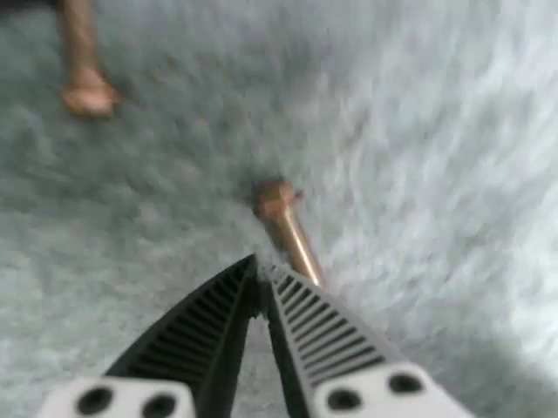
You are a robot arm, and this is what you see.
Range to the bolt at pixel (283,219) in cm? about 15.4 cm
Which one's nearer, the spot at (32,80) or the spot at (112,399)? the spot at (112,399)
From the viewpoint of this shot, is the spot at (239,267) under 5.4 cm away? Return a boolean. false
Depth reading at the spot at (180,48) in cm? about 14.5 cm
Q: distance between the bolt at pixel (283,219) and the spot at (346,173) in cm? about 3.3 cm
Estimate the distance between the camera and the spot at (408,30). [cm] about 15.7 cm
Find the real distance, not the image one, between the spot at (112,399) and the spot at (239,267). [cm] about 5.6 cm
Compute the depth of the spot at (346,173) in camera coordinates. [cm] about 16.1 cm
